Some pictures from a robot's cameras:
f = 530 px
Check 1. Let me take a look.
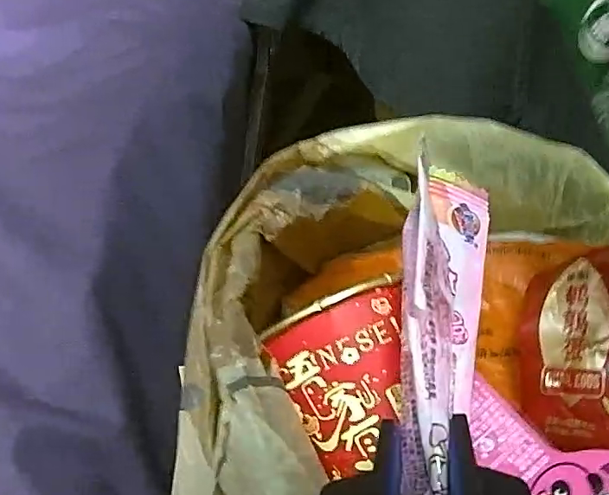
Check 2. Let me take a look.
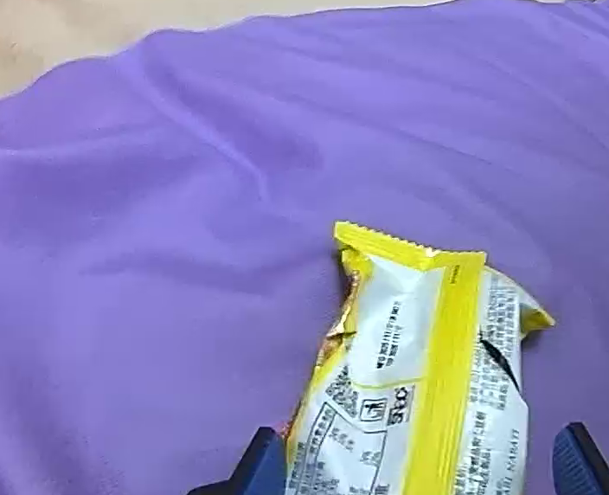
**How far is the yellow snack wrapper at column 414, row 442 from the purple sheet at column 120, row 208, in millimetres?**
121 millimetres.

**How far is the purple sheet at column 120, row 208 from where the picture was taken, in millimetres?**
173 millimetres.

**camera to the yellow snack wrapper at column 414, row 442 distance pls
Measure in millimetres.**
113 millimetres.

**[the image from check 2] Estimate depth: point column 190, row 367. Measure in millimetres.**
137 millimetres.

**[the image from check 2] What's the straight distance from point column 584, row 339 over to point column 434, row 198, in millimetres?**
80 millimetres.

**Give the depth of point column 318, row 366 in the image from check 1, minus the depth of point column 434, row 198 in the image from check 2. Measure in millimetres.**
-69 millimetres.

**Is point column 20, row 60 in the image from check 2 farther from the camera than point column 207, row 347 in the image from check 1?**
Yes.

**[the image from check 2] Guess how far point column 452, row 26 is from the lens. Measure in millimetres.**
394 millimetres.

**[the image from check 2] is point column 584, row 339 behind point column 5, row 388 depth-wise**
Yes.

